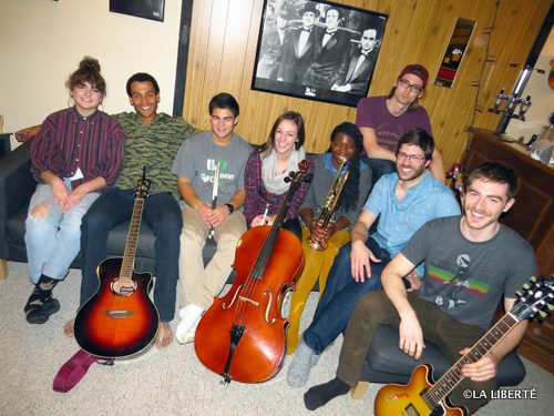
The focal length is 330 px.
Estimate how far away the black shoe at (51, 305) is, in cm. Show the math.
Opposite edges: (50, 295), (50, 315)
Real size across the view ~ 12.3 cm
Size in pixels = 315 - 295 = 20 px
Distance = focal length * real size / size in pixels = 330 * 12.3 / 20 = 203.0 cm
